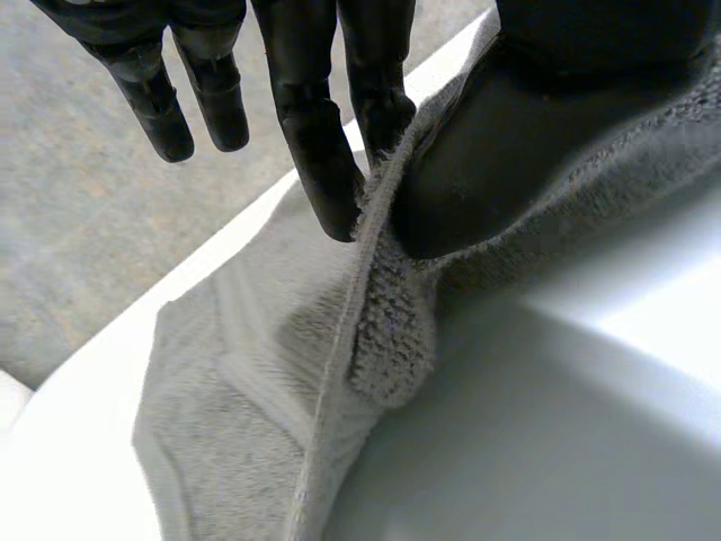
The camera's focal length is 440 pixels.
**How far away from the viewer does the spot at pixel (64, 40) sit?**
525 mm

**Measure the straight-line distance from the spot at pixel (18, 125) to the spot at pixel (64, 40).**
117 mm

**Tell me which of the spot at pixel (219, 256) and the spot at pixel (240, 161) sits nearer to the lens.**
the spot at pixel (219, 256)

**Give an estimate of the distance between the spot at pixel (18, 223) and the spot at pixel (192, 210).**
208 mm

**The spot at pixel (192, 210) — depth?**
628 mm

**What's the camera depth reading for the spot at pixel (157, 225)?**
616 mm

